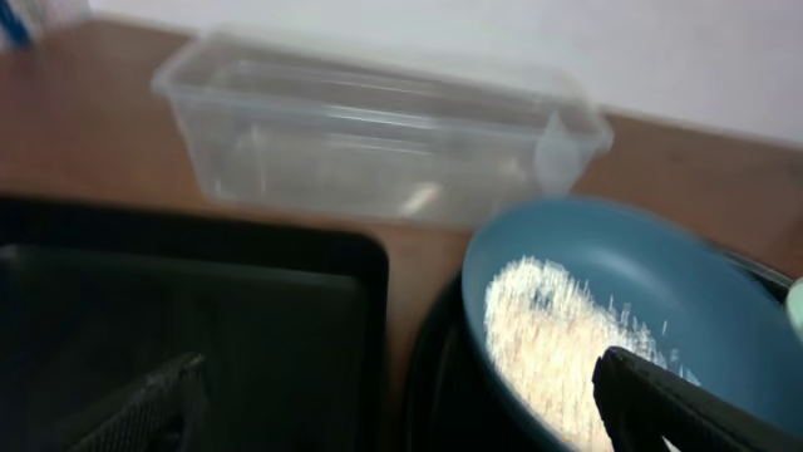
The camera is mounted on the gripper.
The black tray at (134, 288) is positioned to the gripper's left.
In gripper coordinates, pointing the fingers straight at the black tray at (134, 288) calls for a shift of 17.2 centimetres left and 7.7 centimetres down.
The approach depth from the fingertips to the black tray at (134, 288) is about 14.4 centimetres.
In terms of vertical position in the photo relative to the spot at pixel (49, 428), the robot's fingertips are further up.
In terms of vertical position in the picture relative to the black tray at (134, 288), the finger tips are further down.
